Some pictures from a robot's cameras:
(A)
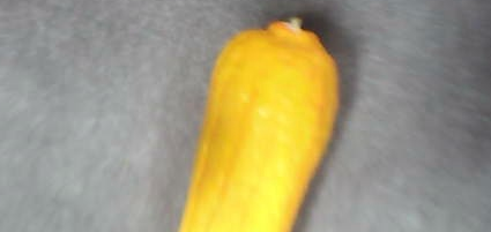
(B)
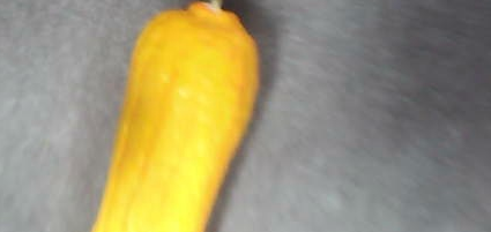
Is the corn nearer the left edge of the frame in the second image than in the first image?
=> Yes
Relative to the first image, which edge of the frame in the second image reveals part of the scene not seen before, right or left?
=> Right
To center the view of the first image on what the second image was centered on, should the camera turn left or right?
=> Right
